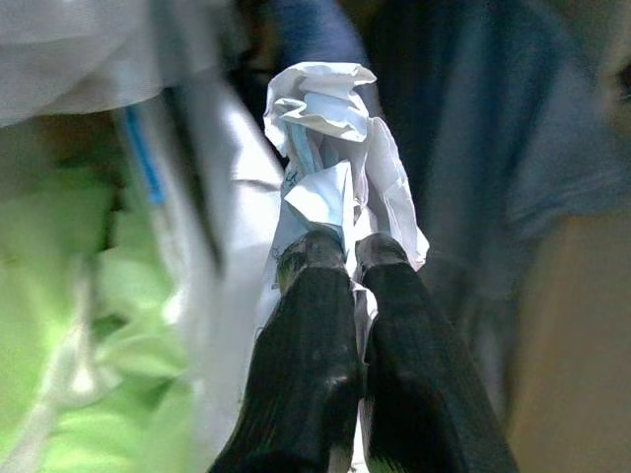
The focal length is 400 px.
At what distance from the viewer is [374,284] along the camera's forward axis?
7.2 centimetres

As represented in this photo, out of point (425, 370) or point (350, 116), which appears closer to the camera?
point (425, 370)

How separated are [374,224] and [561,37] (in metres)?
0.23

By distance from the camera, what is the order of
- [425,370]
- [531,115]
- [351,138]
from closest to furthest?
[425,370] → [351,138] → [531,115]

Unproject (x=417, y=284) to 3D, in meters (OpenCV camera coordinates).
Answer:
(0.019, 0.009, 0.073)

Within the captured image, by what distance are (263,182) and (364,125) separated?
0.359 feet

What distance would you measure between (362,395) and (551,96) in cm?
27.2

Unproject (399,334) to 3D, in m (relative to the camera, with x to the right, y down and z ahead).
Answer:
(0.013, 0.016, 0.061)

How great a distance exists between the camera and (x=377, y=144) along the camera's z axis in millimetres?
106

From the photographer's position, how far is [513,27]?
10.37 inches

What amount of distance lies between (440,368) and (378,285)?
0.73 inches

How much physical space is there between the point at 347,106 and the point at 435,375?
0.07m

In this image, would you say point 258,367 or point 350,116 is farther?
point 350,116

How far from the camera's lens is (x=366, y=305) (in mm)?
68

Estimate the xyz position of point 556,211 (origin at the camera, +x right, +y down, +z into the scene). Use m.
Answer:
(0.178, -0.015, 0.295)

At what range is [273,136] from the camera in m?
0.11

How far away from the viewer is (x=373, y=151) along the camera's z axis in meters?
0.11

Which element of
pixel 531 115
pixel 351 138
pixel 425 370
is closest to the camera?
pixel 425 370

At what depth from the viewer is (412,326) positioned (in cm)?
6.2

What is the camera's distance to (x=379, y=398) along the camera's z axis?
0.06 meters

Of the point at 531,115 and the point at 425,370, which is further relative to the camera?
the point at 531,115

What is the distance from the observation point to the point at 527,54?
0.865 feet
